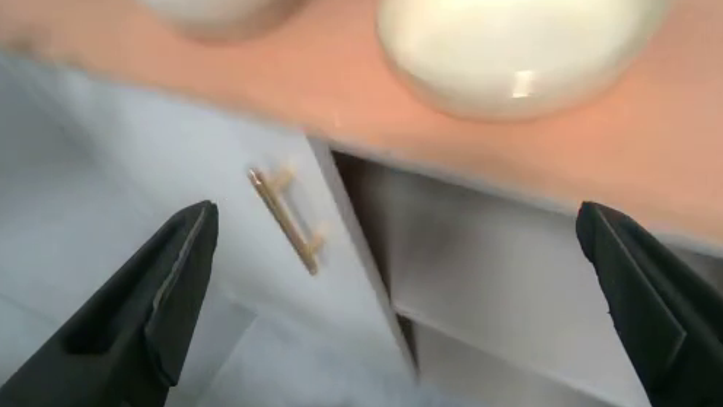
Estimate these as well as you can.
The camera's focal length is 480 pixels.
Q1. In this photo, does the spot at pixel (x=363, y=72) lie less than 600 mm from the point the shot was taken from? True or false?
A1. true

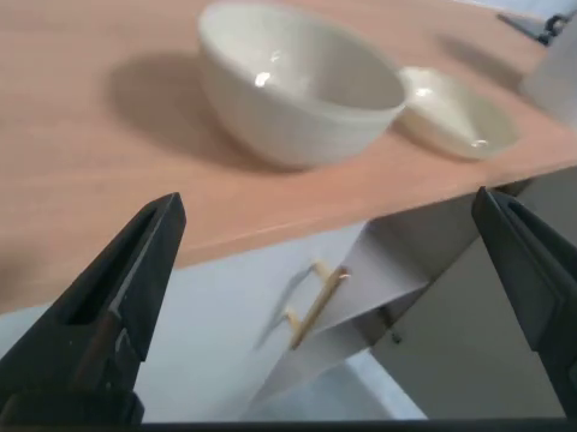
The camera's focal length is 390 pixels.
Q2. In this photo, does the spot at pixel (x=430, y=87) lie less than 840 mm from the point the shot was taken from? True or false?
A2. true

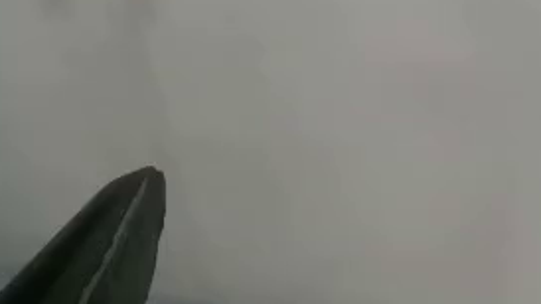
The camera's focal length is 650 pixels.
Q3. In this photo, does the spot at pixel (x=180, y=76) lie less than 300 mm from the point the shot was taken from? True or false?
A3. false

